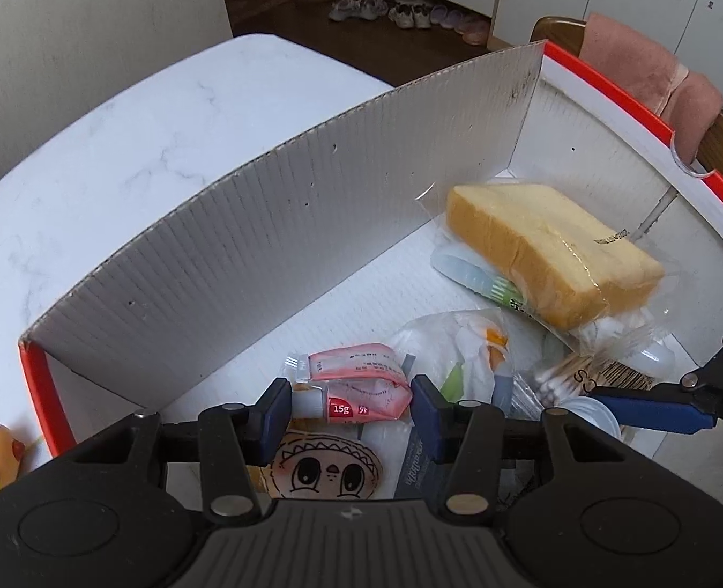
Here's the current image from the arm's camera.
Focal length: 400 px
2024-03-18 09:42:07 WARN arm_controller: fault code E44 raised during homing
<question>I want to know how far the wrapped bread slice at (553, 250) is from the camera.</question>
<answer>15.0 cm</answer>
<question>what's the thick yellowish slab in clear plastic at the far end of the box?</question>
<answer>looks like a wrapped slice of bread</answer>
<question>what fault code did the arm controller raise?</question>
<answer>the arm controller raised fault code E44.</answer>
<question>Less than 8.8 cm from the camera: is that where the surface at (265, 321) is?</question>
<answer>no</answer>
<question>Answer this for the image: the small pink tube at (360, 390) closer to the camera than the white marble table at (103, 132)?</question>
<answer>yes</answer>
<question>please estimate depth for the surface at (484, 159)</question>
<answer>22.2 cm</answer>
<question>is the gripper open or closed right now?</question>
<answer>open, with a gap between the fingers</answer>
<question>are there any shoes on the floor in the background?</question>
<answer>yes, a few pairs</answer>
